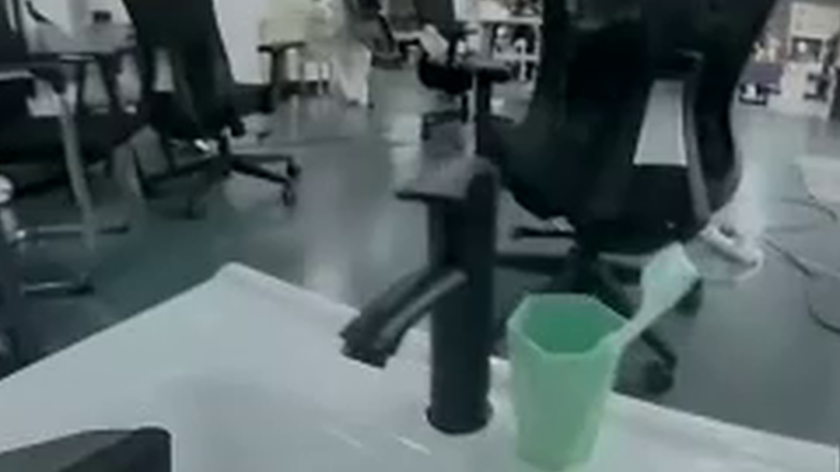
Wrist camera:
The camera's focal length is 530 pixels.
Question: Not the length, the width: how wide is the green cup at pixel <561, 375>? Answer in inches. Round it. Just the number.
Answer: 2

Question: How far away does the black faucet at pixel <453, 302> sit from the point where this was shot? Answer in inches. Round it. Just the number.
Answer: 12

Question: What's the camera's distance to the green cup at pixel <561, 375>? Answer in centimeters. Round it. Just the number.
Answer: 28

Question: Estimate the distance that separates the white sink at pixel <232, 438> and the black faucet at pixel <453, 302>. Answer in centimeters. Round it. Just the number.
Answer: 19

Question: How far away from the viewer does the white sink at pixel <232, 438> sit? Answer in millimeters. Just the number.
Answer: 322

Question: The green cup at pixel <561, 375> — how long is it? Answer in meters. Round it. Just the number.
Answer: 0.11

